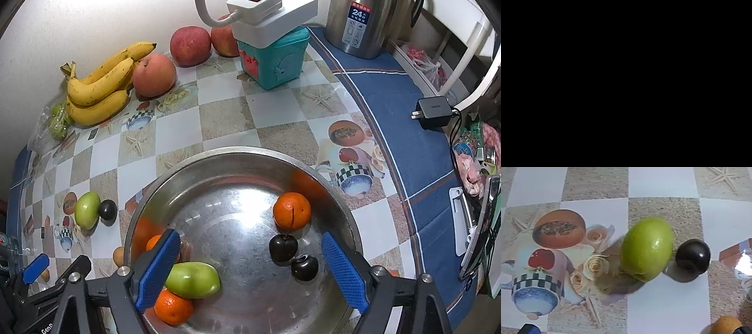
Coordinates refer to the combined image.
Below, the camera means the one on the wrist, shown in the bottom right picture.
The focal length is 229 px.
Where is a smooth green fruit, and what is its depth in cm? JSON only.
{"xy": [646, 248], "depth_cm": 15.8}
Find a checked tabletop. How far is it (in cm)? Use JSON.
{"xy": [659, 184], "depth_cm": 21.4}
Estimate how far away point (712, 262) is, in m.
0.19
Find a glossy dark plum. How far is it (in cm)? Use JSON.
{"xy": [693, 255], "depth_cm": 16.9}
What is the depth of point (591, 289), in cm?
18.5
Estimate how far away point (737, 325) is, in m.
0.15
